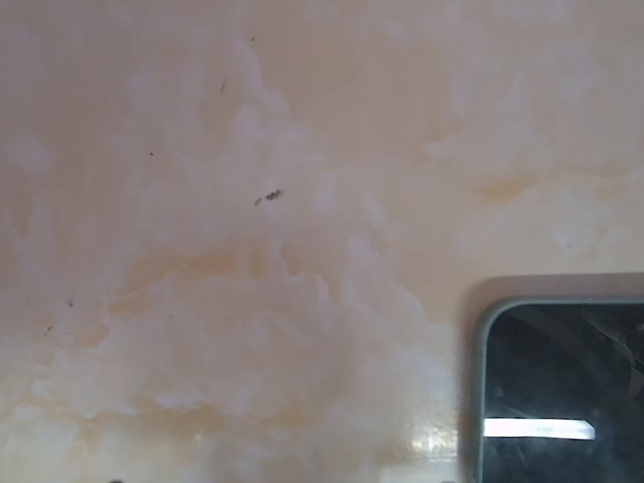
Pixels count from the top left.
[request] Roughly how far is pixel <28, 133> from pixel <230, 272> in the actual scene?
[reply] Roughly 3.3 inches
[request] Quick check: how far is the flat dark phone near <604, 447> from pixel <601, 150>?
[reply] Roughly 3.3 inches
[request] How far off is pixel <601, 150> from whoever took this picture?
[reply] Roughly 5.2 inches
